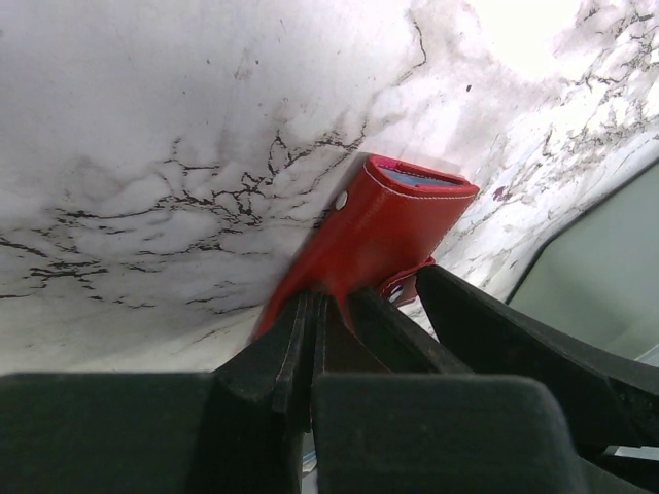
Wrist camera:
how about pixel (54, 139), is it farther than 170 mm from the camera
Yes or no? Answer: No.
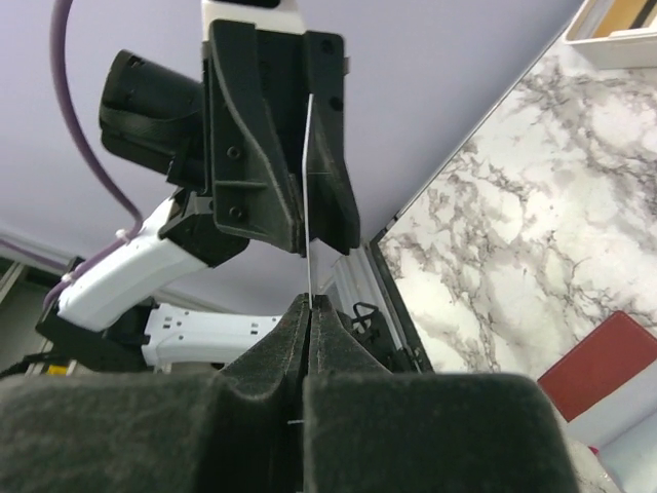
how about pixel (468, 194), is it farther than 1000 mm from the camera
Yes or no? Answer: No.
